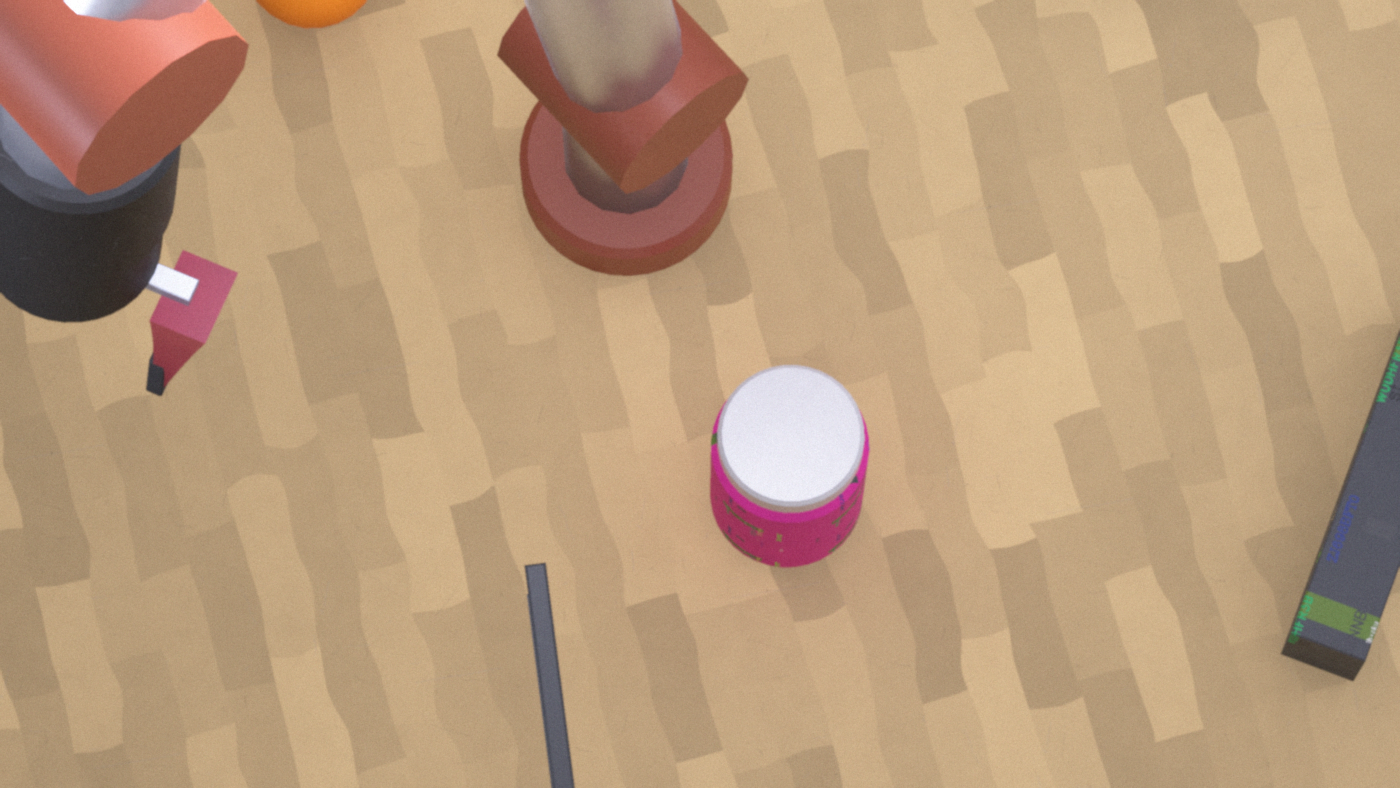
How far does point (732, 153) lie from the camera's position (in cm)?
236.4

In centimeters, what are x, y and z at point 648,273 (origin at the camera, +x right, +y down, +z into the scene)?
(-2.4, -5.7, 237.6)

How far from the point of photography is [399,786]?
91.13 inches

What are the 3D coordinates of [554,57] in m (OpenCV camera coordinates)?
(-0.062, -0.143, 2.144)

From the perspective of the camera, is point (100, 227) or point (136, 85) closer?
point (136, 85)

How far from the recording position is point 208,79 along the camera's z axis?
5.607 feet

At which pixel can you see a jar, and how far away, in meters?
[788, 466], 2.241 meters

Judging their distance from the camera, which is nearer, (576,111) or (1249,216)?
(576,111)

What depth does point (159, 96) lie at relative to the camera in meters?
1.69

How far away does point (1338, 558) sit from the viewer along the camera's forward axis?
7.545 ft

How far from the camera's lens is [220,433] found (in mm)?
2359

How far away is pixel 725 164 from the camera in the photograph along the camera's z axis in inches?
92.90

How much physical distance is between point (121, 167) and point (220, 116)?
689 mm

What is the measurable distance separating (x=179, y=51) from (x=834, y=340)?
0.74m

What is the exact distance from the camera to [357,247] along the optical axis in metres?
2.38

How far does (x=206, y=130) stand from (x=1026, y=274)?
395mm

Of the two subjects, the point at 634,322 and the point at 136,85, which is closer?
the point at 136,85

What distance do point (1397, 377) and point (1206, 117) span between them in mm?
168
